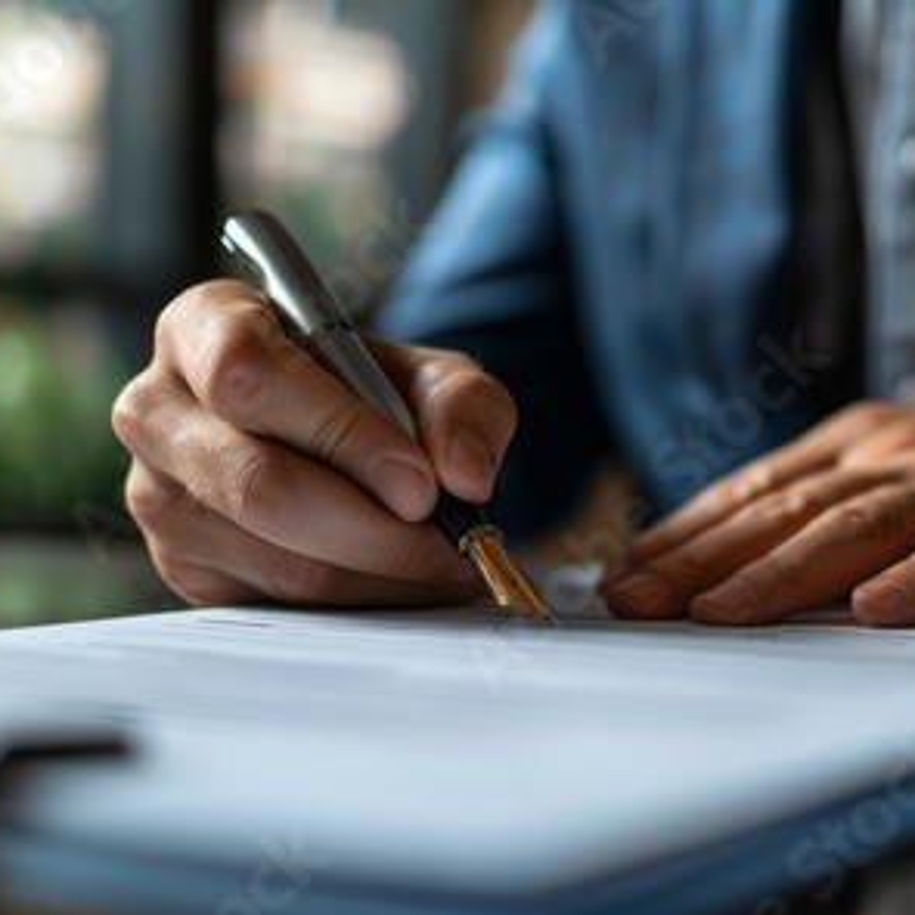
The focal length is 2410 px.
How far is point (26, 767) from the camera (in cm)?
39.5
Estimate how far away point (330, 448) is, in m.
0.578
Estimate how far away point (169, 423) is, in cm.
61.3
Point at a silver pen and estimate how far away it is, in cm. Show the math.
Position in the image: (367, 386)
Edges: (240, 215), (550, 624)
Size in the image = sqrt((550 - 240)**2 + (624 - 215)**2) = 513 px
Real size ~ 12.7 cm
Distance = focal length * real size / size in the image = 2410 * 12.7 / 513 = 59.7 cm
